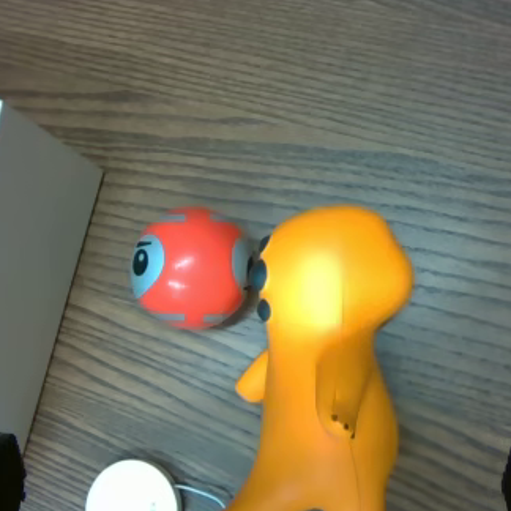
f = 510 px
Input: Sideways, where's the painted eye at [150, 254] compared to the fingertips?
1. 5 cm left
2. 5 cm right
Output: 1.
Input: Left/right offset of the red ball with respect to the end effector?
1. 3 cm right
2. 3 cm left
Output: 2.
